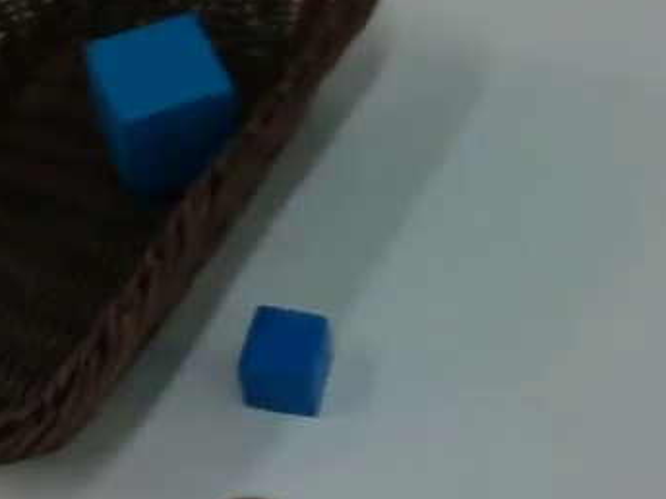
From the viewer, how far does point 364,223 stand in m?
0.52

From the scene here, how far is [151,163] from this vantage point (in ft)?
1.64

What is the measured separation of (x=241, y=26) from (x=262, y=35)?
1.2cm

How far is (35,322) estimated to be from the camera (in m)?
0.48

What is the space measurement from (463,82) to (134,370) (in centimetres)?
22.0

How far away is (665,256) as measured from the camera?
50.0 cm

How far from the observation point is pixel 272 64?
573mm

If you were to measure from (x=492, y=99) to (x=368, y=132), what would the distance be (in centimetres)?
6.3

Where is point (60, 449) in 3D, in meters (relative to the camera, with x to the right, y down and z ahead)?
(-0.104, 0.077, 0.452)

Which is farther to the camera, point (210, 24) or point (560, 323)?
point (210, 24)

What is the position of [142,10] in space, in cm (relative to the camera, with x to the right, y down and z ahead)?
(-9.6, -12.1, 59.7)

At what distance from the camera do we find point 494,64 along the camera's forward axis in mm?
585

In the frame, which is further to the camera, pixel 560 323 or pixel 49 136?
pixel 49 136

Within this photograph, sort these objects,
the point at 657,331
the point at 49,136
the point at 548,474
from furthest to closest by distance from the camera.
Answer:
1. the point at 49,136
2. the point at 657,331
3. the point at 548,474

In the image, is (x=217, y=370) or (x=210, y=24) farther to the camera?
(x=210, y=24)

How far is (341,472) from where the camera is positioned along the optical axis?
0.44 meters

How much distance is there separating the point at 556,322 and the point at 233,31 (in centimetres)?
22.1

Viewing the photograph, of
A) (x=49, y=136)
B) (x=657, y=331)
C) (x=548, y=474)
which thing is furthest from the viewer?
(x=49, y=136)

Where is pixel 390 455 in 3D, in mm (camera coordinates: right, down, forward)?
(21, 78, 443)

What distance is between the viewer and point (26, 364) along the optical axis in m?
0.47

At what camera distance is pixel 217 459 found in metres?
0.45

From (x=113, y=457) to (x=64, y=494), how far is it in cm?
2.2

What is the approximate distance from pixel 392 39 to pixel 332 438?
0.24 meters
